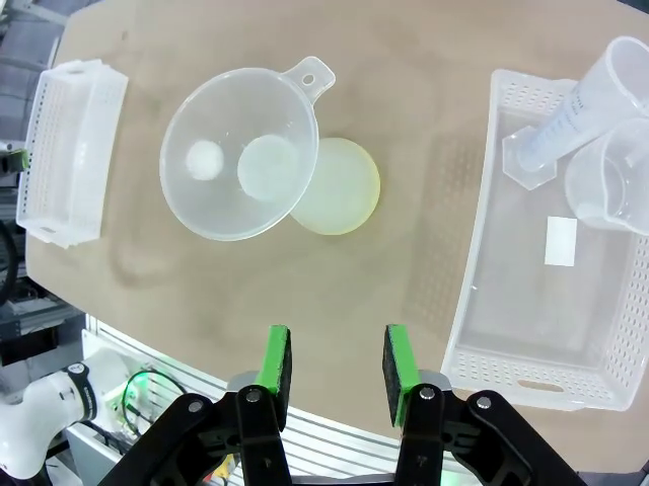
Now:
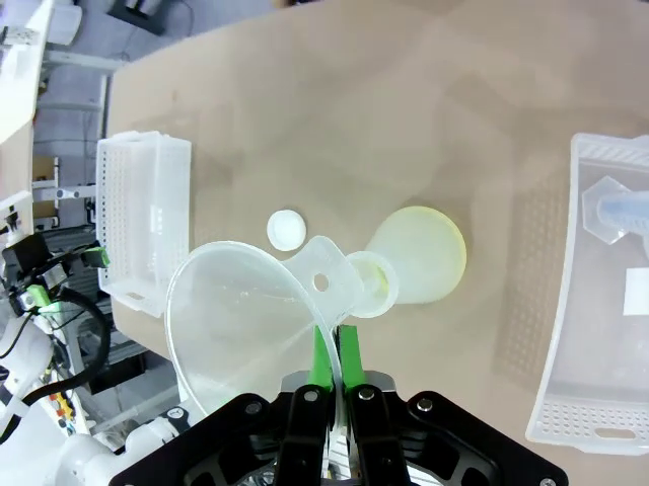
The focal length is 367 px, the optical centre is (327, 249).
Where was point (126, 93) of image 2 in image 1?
[77, 33]
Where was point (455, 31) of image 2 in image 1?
out of view
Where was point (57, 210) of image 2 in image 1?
out of view
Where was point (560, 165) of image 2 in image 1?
[481, 112]
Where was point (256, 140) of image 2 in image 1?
[190, 75]
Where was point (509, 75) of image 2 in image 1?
[440, 31]
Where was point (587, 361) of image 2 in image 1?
[505, 312]
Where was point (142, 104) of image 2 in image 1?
[90, 43]
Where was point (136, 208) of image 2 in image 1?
[64, 143]
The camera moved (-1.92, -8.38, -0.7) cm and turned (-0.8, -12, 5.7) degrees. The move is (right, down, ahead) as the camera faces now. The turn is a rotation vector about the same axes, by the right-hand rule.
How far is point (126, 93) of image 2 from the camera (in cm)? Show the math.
In image 1: (77, 33)
Lens distortion: too large to triangulate
Estimated depth ≈ 62.7 cm
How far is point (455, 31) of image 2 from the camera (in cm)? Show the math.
In image 1: out of view, so can't triangulate
Estimated depth ≈ 33.9 cm
